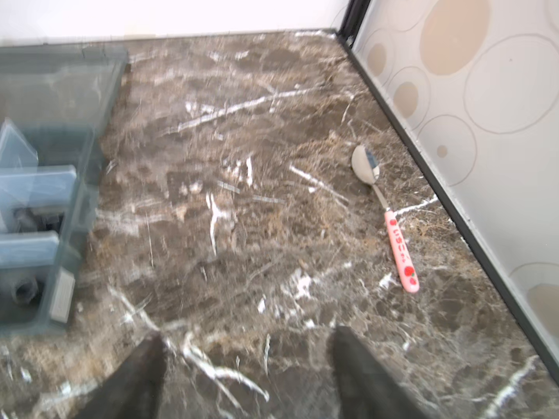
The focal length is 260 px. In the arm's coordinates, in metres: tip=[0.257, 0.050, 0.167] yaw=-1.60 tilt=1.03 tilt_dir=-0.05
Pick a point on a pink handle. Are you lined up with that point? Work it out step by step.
Pink handle: at (407, 273)
Where the gripper would land if lowered straight down: (241, 359)
Gap right in the image ~ 0.171 m
Gap up in the image ~ 0.070 m
Image right, in the arm's axes = (cos(yaw), sin(yaw)) = (cos(-1.60), sin(-1.60)) = (-0.029, -1.000)
Image up, in the arm's axes = (-sin(yaw), cos(yaw)) = (1.000, -0.029)
Move = gap right * image right + gap up * image up = 0.171 * (-0.029, -1.000) + 0.070 * (1.000, -0.029) = (0.065, -0.173) m
New position = tip + move = (0.257, 0.050) + (0.065, -0.173) = (0.322, -0.123) m
Distance to move = sqrt(0.065**2 + (-0.173)**2) = 0.185 m
Lined up (within 0.02 m)? 0.185 >= 0.02, so no
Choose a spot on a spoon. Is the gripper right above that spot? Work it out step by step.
Spoon: at (365, 166)
Where the gripper would land if lowered straight down: (241, 359)
Gap right in the image ~ 0.158 m
Gap up in the image ~ 0.201 m
Image right, in the arm's axes = (cos(yaw), sin(yaw)) = (cos(-1.60), sin(-1.60)) = (-0.029, -1.000)
Image up, in the arm's axes = (-sin(yaw), cos(yaw)) = (1.000, -0.029)
Move = gap right * image right + gap up * image up = 0.158 * (-0.029, -1.000) + 0.201 * (1.000, -0.029) = (0.196, -0.164) m
New position = tip + move = (0.257, 0.050) + (0.196, -0.164) = (0.453, -0.114) m
Distance to move = sqrt(0.196**2 + (-0.164)**2) = 0.256 m
Lined up (within 0.02 m)? 0.256 >= 0.02, so no
